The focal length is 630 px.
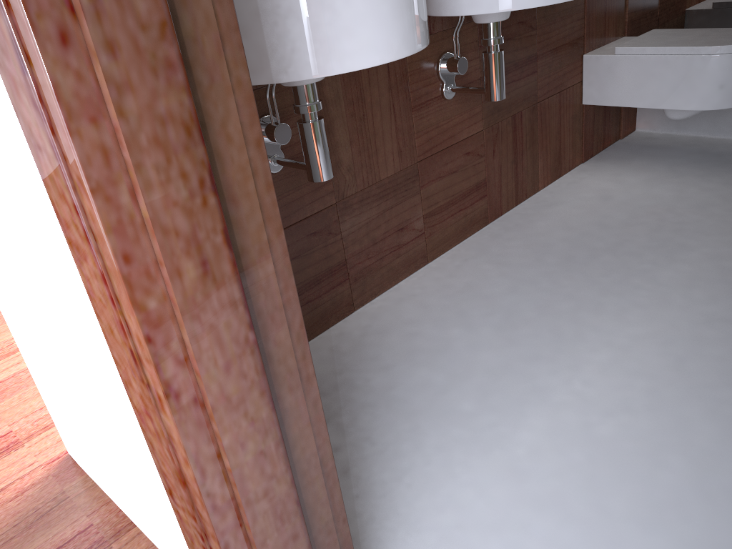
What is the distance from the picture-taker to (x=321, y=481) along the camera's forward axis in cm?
73

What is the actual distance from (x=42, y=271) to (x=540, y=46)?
5.71 feet

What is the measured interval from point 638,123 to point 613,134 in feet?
0.65

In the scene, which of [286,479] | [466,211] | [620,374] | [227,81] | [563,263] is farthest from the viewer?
[466,211]

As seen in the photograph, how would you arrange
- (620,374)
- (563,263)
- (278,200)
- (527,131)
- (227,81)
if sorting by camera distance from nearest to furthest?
(227,81), (620,374), (278,200), (563,263), (527,131)

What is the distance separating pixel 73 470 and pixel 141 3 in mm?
1147

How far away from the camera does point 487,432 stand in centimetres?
124

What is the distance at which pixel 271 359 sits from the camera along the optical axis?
0.63 metres

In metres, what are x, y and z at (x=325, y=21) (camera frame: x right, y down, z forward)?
(-0.06, -0.38, 0.94)

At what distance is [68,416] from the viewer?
116 centimetres

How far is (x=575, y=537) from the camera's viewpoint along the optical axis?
39.6 inches

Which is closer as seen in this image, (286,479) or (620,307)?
(286,479)

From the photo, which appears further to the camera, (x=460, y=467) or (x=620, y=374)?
(x=620, y=374)

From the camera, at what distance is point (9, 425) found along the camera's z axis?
4.84 ft

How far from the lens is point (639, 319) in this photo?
59.2 inches

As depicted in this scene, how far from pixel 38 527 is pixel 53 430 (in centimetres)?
30

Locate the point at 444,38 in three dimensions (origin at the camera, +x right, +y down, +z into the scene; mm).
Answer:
(212, -637, 1713)

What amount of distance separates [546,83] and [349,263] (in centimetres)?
102

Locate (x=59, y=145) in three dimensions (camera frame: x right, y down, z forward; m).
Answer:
(-0.21, -0.09, 0.44)

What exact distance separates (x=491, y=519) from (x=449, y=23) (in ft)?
4.17

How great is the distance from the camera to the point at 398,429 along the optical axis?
1.28 meters

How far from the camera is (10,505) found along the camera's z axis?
4.07ft

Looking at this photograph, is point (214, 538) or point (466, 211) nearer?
point (214, 538)
